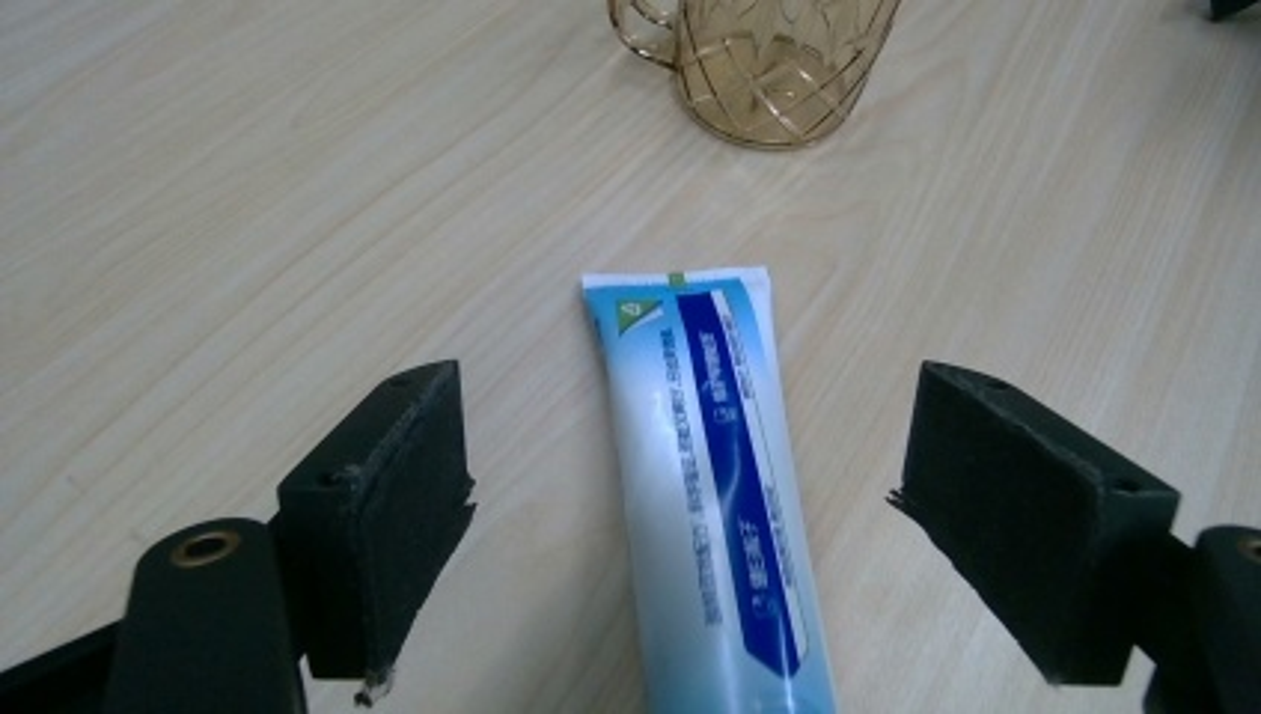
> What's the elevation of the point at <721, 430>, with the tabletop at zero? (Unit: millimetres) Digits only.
23
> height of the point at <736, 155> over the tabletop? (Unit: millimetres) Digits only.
0
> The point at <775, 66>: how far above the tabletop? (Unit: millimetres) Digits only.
35
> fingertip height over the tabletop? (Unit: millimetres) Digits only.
70
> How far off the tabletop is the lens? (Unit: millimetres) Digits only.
173
